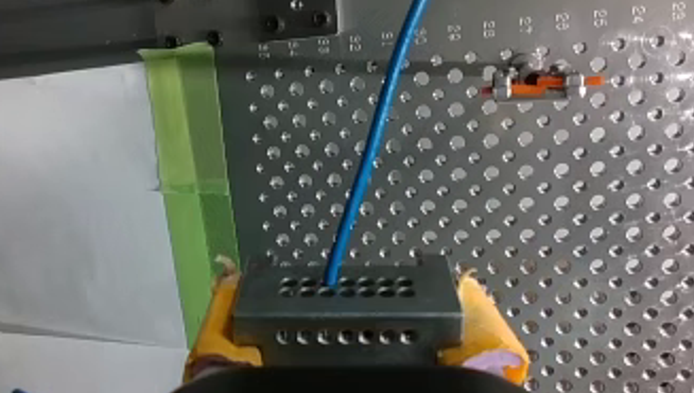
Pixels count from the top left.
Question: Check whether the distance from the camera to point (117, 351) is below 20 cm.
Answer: No.

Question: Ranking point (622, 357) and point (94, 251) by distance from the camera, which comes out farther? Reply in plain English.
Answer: Point (94, 251) sits farther back.

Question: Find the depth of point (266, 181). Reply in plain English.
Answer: 42.9 cm or so.

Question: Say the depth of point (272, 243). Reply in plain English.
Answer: Somewhere near 43.7 cm.

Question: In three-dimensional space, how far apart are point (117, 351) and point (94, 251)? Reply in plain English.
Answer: Approximately 8.1 cm.

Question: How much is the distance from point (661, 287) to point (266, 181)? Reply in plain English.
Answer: Around 25.5 cm, point to point.

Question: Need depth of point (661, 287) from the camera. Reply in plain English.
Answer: I'd estimate 38.8 cm.

